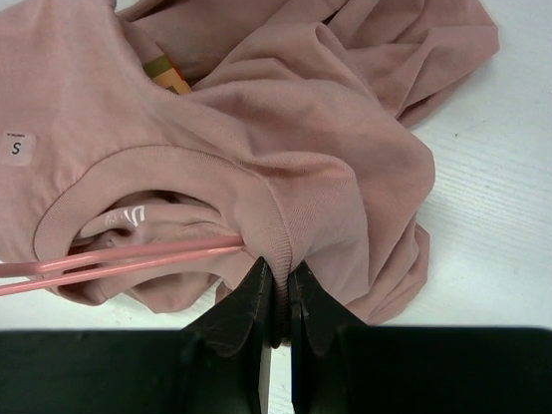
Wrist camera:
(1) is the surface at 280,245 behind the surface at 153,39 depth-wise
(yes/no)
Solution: No.
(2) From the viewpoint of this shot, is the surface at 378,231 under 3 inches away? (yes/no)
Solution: No.
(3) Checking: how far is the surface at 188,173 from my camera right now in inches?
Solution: 6.4
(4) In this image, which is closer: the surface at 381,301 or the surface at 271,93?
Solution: surface at 271,93
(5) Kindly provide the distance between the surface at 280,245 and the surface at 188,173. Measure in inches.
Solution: 2.3
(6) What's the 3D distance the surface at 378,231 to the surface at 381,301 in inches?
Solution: 2.5
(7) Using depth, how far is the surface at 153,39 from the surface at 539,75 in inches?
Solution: 9.0
